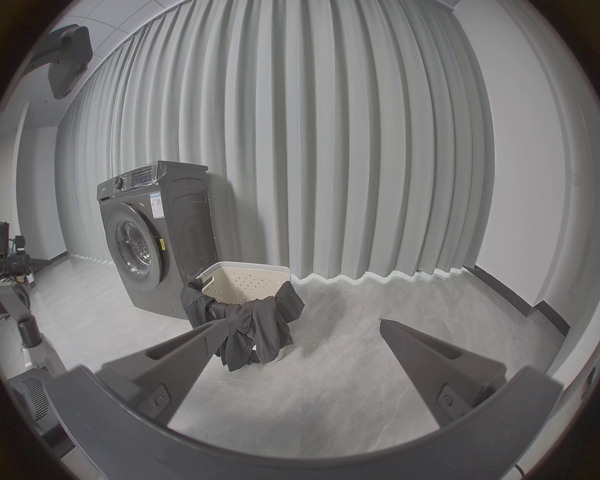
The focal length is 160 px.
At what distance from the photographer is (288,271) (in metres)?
0.675

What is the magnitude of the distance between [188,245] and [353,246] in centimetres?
100.6

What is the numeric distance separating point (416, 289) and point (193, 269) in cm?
145.2

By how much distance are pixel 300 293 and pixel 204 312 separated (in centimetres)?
69.0

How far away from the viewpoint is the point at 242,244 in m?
1.105

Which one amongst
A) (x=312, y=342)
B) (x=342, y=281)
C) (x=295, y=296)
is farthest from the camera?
(x=342, y=281)

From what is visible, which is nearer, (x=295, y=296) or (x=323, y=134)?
(x=295, y=296)

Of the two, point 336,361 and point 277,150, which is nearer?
point 336,361

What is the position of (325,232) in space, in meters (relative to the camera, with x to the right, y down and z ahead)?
(0.165, -0.048, 1.073)

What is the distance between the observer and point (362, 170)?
919mm

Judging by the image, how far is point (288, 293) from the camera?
0.531 metres

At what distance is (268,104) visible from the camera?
2.620 ft

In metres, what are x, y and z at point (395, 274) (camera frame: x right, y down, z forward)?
(0.770, 0.282, 1.192)

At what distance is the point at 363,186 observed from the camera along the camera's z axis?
0.942 metres

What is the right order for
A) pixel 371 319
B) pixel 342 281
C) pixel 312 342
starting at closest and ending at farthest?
pixel 312 342, pixel 371 319, pixel 342 281

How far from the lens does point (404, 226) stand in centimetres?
106.6

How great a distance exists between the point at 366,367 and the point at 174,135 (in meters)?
1.847

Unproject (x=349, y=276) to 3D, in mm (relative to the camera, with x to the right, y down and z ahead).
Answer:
(368, 276, 1172)

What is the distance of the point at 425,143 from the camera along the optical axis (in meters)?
0.813

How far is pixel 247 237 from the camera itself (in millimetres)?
1105

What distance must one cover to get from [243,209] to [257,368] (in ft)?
2.980

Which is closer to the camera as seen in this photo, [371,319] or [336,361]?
[336,361]

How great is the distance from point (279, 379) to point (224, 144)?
4.449 ft
